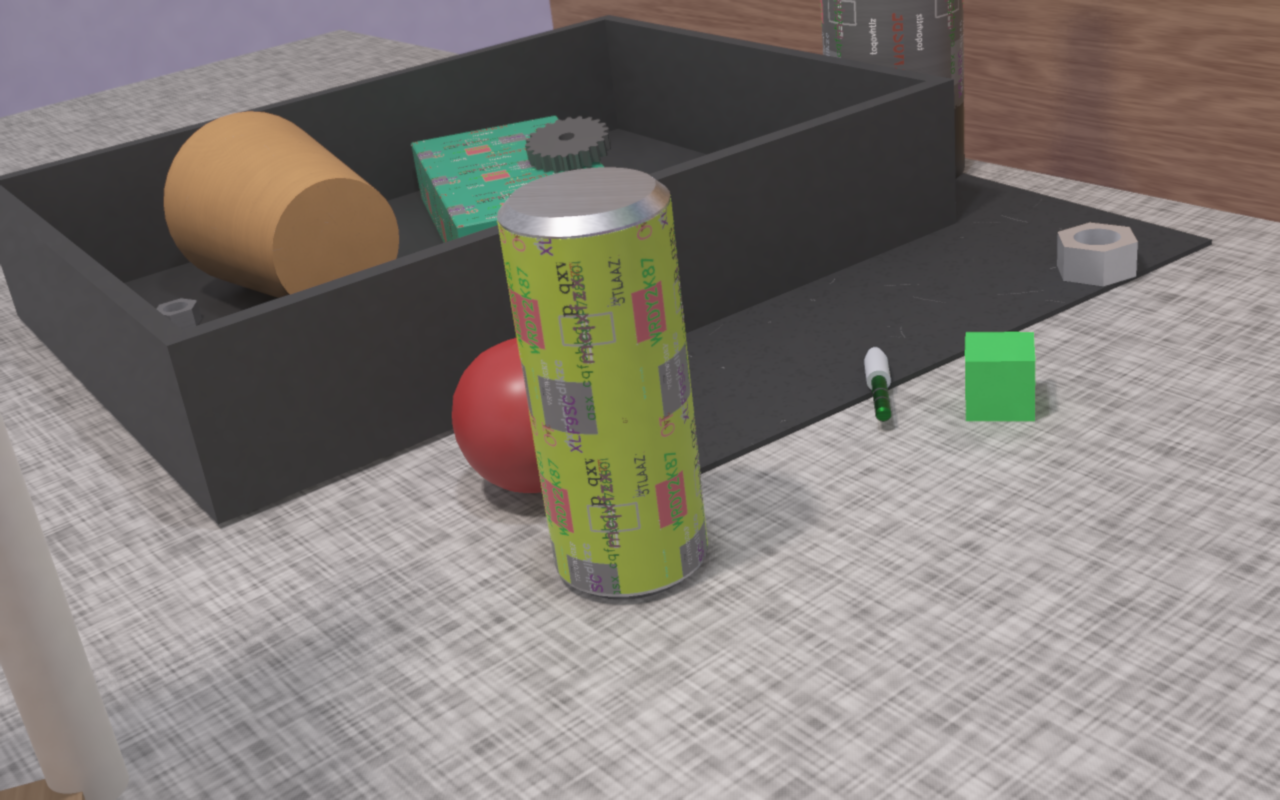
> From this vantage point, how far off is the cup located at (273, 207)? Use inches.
25.7 inches
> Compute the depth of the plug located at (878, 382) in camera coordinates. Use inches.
22.4 inches
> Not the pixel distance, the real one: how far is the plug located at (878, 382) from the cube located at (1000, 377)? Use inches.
1.9 inches
